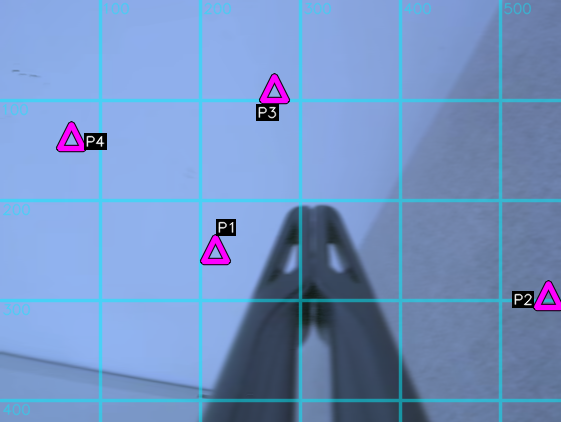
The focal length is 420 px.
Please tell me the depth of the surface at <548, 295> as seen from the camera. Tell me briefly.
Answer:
Around 19.5 cm.
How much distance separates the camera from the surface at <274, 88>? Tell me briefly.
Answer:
About 59.2 cm from the camera.
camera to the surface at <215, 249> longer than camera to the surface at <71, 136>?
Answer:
yes
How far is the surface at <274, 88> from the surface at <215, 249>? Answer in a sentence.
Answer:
That's roughly 33.0 cm.
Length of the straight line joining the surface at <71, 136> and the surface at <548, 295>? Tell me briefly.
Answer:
Somewhere around 67.6 cm.
